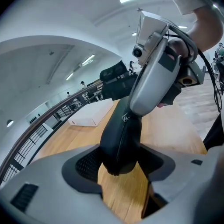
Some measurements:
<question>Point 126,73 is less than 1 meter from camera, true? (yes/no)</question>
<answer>Yes.</answer>
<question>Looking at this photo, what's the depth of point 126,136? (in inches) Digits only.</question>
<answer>3.4</answer>
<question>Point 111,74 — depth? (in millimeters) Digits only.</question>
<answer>676</answer>
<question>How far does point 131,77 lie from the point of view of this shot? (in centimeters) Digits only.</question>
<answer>61.5</answer>
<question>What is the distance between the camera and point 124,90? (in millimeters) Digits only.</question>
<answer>692</answer>
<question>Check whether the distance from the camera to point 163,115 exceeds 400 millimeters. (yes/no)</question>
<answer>No.</answer>
